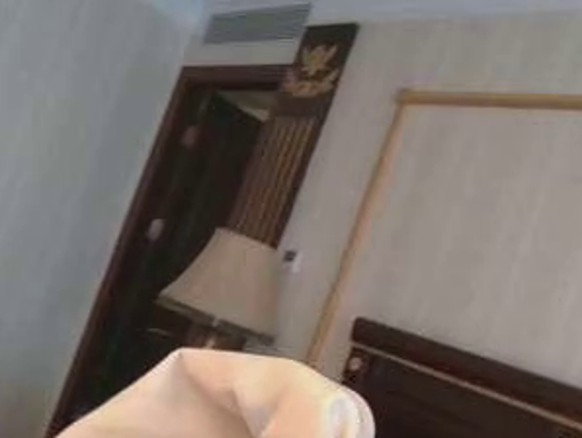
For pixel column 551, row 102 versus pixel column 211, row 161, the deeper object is pixel column 211, row 161.
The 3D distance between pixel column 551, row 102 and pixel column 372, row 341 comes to 88 cm.
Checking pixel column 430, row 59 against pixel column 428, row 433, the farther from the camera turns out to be pixel column 430, row 59.
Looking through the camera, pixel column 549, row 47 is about 235 cm away.
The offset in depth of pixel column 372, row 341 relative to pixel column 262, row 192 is -69 cm.
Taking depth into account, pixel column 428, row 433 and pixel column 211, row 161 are 206 cm apart.
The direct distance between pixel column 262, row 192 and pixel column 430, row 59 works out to 82 cm.
